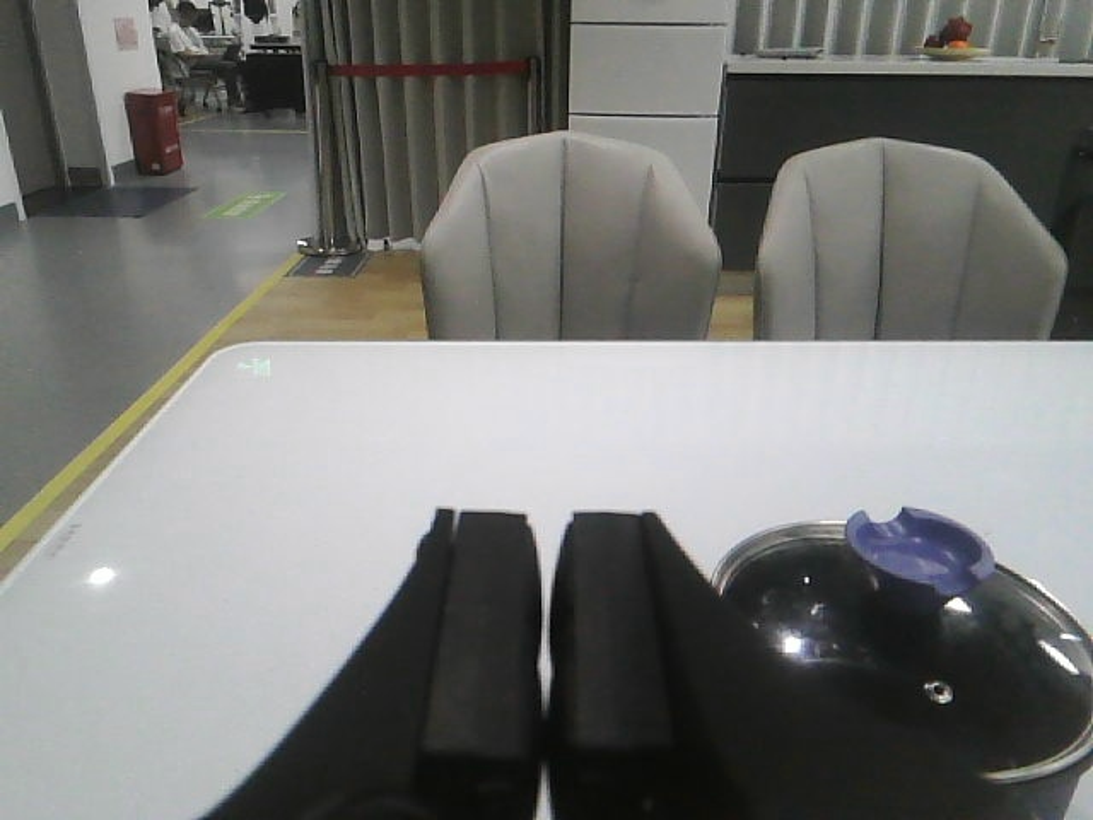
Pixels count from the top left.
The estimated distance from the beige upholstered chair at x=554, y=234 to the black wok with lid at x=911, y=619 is 42.4in.
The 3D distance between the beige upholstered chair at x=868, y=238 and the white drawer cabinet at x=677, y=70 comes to 68.2in.
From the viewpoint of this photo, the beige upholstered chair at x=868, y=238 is 54.0in away.
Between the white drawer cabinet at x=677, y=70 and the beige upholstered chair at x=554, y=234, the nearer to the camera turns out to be the beige upholstered chair.
